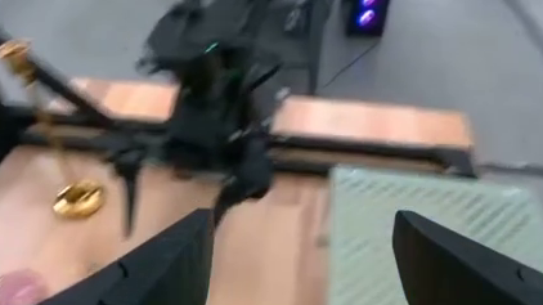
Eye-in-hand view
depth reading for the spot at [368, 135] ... 2 feet
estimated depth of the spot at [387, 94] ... 7 feet
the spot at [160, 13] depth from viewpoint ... 9 feet
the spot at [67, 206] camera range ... 2 feet
